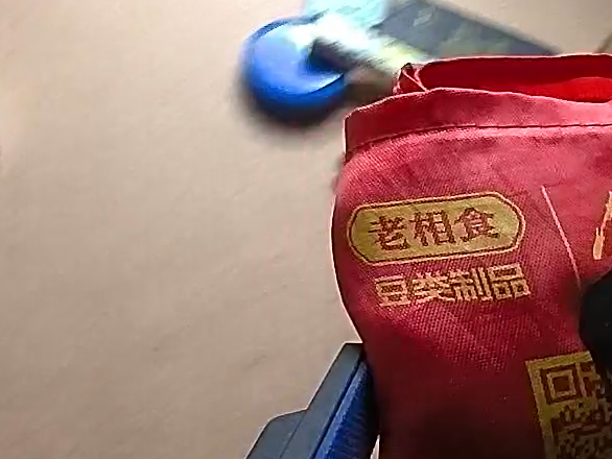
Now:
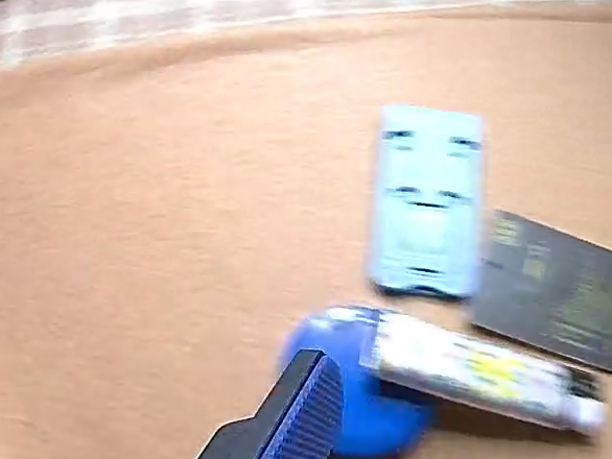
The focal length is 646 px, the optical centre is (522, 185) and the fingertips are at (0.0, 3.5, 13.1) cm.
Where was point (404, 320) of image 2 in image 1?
[331, 20]
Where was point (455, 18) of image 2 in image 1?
out of view
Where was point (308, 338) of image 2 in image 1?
[258, 41]
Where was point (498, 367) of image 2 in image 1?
[399, 50]
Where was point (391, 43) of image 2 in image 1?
out of view
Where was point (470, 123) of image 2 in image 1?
out of view
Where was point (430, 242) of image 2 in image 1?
out of view
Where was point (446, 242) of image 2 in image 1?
out of view
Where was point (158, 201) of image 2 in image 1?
out of view
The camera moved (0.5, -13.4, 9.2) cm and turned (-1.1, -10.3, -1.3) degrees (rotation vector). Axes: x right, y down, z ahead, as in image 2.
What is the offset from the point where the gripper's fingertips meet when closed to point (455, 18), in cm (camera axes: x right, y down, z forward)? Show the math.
Same point in image 1: out of view, so can't triangulate
Depth by eye ≈ 31.9 cm
Right of the camera ≈ -3.4 cm
Down from the camera ≈ -8.5 cm
Offset = (right, down, depth) - fingertips = (-3.4, -8.5, 31.9) - (0.0, 3.5, 13.1) = (-3.4, -12.0, 18.8) cm
Between the fingers? no
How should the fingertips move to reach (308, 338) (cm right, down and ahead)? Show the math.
Same point in image 1: (258, 41)
Lens distortion: too large to triangulate
Depth by eye ≈ 21.2 cm
Right of the camera ≈ -7.5 cm
Down from the camera ≈ 5.4 cm
Offset = (right, down, depth) - fingertips = (-7.5, 5.4, 21.2) - (0.0, 3.5, 13.1) = (-7.5, 1.9, 8.1) cm
Between the fingers? no
